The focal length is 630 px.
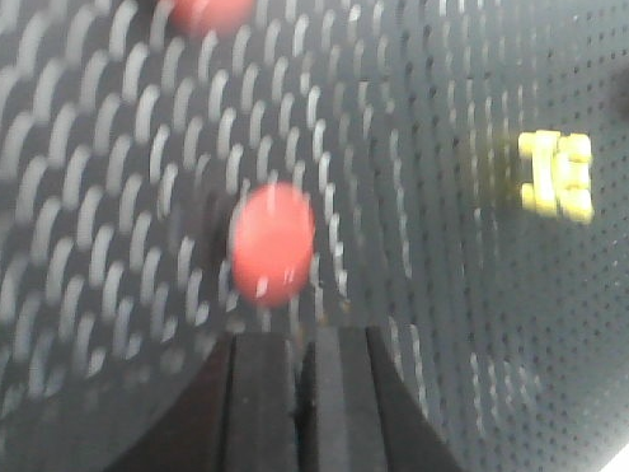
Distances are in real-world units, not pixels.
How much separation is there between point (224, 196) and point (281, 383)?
18.3 cm

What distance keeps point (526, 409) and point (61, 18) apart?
0.392 metres

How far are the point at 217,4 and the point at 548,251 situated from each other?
0.303 m

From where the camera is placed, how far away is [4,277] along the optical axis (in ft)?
0.725

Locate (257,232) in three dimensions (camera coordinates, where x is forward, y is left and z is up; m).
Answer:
(0.253, 0.023, 0.002)

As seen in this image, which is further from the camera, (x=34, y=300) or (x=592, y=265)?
(x=592, y=265)

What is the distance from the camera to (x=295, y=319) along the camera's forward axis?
0.307 m

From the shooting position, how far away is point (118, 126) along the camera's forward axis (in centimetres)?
23.6

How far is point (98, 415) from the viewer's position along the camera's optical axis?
253 mm

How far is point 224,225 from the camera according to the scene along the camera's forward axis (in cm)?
27.2

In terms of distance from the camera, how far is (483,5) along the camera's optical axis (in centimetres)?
34.9

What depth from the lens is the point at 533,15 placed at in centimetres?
37.9

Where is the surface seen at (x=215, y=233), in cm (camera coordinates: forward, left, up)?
(27.0, 4.3, 0.1)

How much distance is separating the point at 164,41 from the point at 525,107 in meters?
0.242

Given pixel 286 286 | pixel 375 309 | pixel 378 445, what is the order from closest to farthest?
1. pixel 378 445
2. pixel 286 286
3. pixel 375 309

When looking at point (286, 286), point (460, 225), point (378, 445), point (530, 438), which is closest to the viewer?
point (378, 445)

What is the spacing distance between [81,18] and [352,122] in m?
0.134

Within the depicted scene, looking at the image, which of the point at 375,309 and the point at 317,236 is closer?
the point at 317,236

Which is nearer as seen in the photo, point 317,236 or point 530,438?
point 317,236

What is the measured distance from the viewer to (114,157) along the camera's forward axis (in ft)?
0.777

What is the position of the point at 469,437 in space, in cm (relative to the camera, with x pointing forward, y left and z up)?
(41.7, -10.1, -13.1)

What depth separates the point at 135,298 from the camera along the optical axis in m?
0.253
